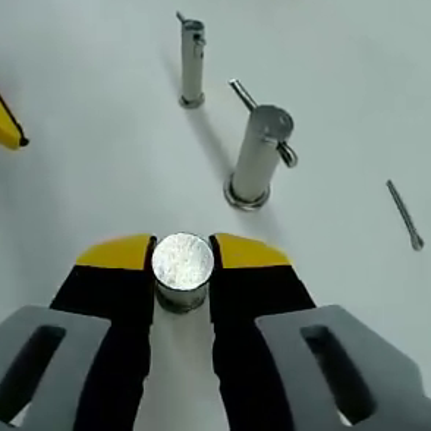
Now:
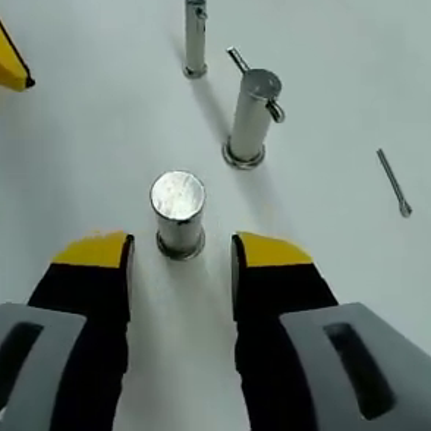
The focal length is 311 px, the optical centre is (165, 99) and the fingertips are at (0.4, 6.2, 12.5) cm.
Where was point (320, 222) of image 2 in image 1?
[329, 262]
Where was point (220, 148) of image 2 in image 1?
[222, 188]
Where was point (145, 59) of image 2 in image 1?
[138, 87]
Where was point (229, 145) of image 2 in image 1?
[231, 184]
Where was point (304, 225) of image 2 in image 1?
[309, 261]
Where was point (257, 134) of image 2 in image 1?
[263, 174]
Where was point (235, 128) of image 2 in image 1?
[239, 166]
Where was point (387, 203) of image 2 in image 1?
[398, 237]
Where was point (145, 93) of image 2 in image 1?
[139, 125]
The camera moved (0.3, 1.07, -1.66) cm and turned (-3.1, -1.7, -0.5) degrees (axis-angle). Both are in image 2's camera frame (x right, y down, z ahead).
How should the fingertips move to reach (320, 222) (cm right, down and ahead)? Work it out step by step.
Match in image 1: (329, 262)
Lens distortion: too large to triangulate
Depth by eye ≈ 15.4 cm
Right of the camera ≈ 8.9 cm
Down from the camera ≈ 7.1 cm
Offset = (right, down, depth) - fingertips = (8.9, 7.1, 15.4) - (0.4, 6.2, 12.5) = (8.5, 0.9, 2.9) cm
Between the fingers? no
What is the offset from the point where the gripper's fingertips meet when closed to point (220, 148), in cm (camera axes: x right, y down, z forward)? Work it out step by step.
Match in image 1: (222, 188)
Lens distortion: small
Without the rotation = (222, 188) rotated by (3.1, 1.7, 0.5) degrees = (230, 171)
Parallax in y = 171 - 148 = 23 px
Pixels from centre = 171 - 99 = 72 px
Depth = (focal length × move down - pixels from centre × move ahead) / parallax = (311 × 1.07 - 72 × (-1.66)) / 23 = (332.77 - (-119.52)) / 23 = 452.29 / 23 = 19.7 cm
Right of the camera = (x - centre x) × depth / focal length = (220 - 165) × 19.7 / 311 = 3.5 cm
Down from the camera = (y - centre y) × depth / focal length = (148 - 99) × 19.7 / 311 = 3.1 cm
Offset = (right, down, depth) - fingertips = (3.5, 3.1, 19.7) - (0.4, 6.2, 12.5) = (3.1, -3.1, 7.2) cm
Between the fingers? no
